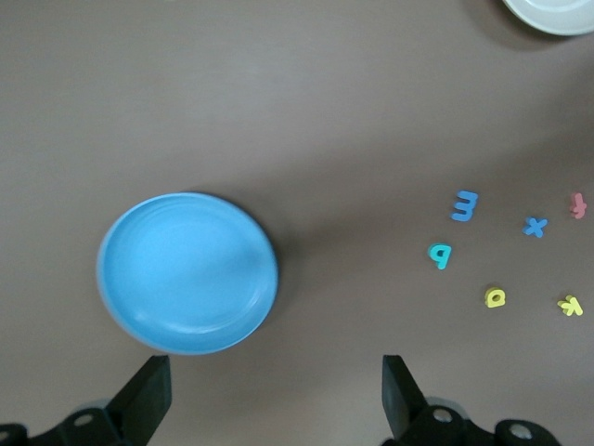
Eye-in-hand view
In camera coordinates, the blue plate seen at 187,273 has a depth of 42 cm.
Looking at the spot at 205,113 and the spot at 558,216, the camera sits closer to the spot at 205,113.
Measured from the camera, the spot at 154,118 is 38 cm away.
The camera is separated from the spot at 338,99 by 39 cm.
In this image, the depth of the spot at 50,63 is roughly 36 cm.
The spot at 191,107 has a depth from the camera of 38 cm.
